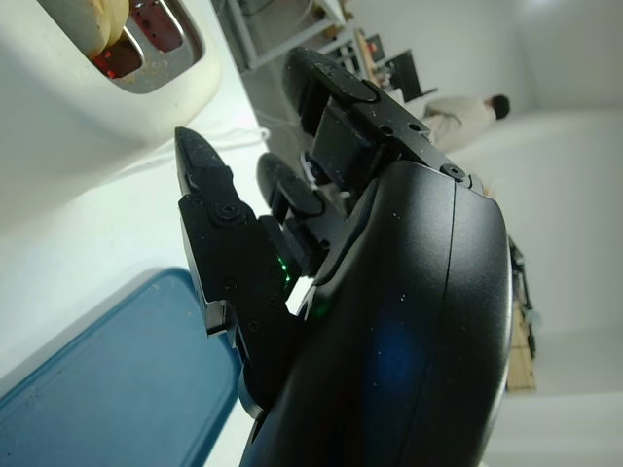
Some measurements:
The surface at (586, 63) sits 2.86 meters from the camera.
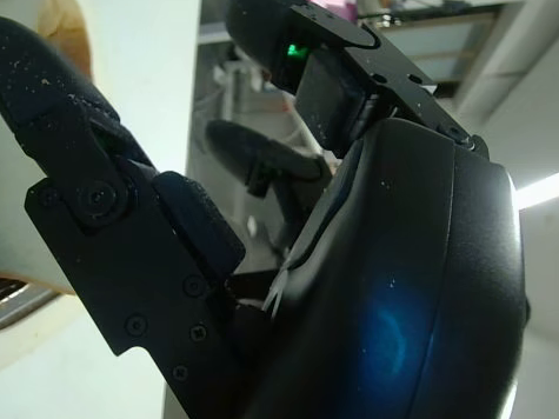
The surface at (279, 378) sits 0.06 meters from the camera.
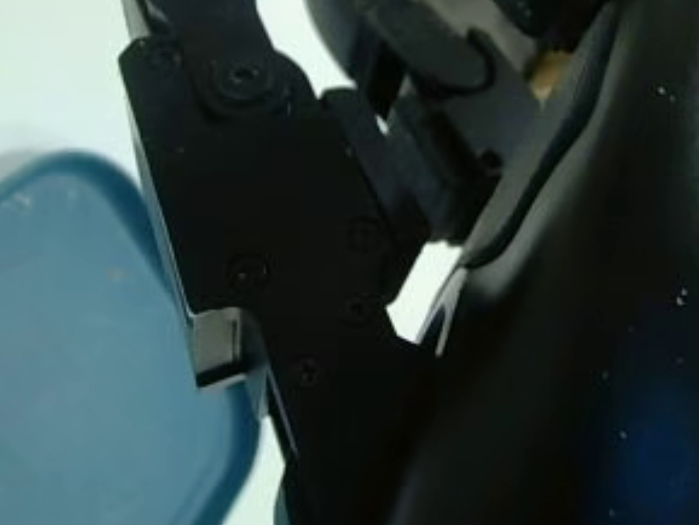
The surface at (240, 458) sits 0.36 meters from the camera.
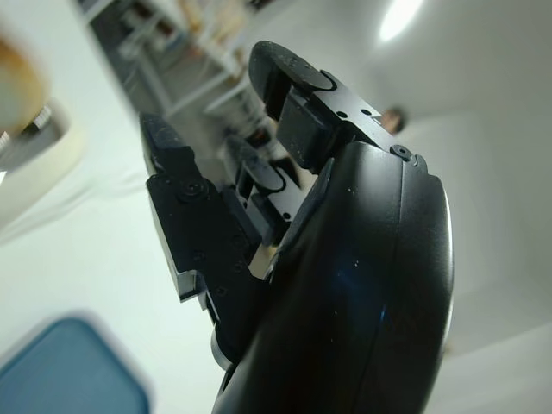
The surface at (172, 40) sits 2.72 meters from the camera.
